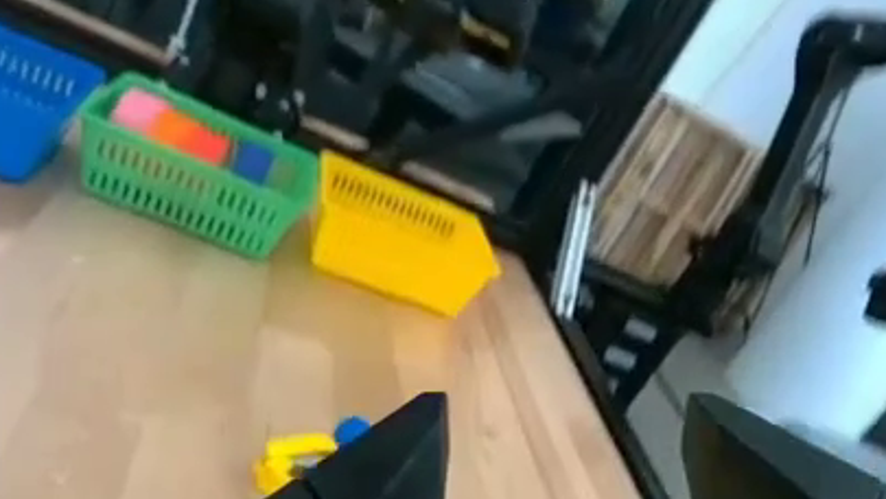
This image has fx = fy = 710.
<question>Relative to where the hand is now, is the green basket at column 145, row 176 left or right?</question>
<answer>Going by the photo, left.</answer>
<question>Looking at this photo, what's the depth of the yellow basket at column 401, row 241? Answer in m. Round it.</question>
<answer>The yellow basket at column 401, row 241 sits about 0.53 meters away.</answer>
<question>How far should the hand move laterally to line up with the yellow basket at column 401, row 241? Answer in m. Round it.</question>
<answer>For the yellow basket at column 401, row 241: 0.08 meters to the left.</answer>
